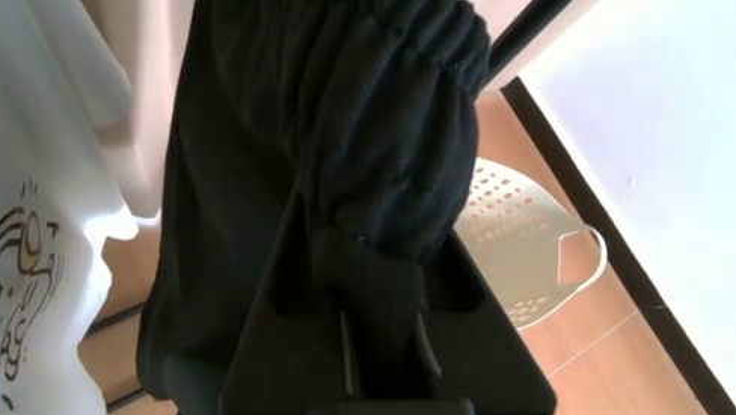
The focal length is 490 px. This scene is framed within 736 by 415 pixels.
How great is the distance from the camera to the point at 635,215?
148.1cm

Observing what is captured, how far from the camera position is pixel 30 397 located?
0.415 meters

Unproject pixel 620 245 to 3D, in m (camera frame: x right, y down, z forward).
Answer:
(0.749, 0.110, 1.548)

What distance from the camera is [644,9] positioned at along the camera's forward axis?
1.251m

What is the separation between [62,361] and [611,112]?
1.426 m

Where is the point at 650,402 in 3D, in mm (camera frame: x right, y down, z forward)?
(780, 539, 1463)

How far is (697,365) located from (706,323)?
0.145 meters

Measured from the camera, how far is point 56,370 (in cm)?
48.4

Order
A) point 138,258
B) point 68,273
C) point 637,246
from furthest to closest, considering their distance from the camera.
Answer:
point 637,246, point 138,258, point 68,273

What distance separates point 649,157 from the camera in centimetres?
138.8

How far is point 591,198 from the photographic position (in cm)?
156.9

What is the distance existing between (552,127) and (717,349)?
2.454ft

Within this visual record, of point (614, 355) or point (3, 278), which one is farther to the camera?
point (614, 355)

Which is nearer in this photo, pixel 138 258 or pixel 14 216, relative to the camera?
pixel 14 216

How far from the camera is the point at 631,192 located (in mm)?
1467

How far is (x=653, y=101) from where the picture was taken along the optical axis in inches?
51.95

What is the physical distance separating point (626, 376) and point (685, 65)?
849 millimetres

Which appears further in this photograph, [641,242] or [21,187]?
[641,242]

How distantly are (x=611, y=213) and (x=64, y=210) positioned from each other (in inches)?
58.88

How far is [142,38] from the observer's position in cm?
57.1

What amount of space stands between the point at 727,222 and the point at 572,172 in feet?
1.354

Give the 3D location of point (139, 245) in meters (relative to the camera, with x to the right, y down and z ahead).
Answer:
(-0.539, 0.089, 1.114)

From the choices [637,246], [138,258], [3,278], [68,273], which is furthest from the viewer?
[637,246]
